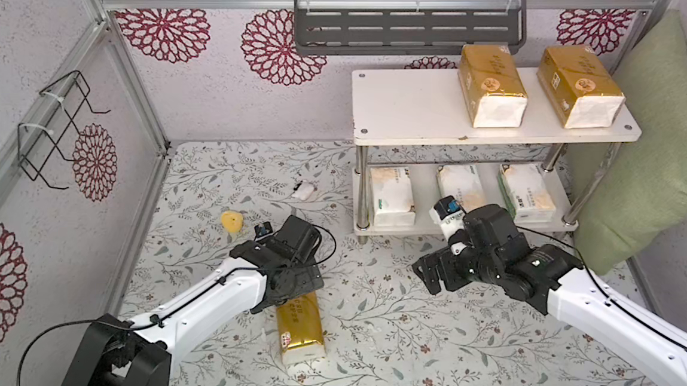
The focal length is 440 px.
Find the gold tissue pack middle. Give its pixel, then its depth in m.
(494, 87), 0.727 m
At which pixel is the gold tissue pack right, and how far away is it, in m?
(583, 93), 0.721 m
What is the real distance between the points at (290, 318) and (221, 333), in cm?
16.8
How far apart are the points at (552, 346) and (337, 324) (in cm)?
43.0
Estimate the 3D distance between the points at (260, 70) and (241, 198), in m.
0.324
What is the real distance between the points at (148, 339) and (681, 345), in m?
0.546
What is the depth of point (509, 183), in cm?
101.3
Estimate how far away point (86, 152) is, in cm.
94.2
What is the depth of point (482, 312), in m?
0.930
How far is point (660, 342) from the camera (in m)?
0.465
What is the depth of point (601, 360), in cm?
86.7
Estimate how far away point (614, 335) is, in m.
0.499
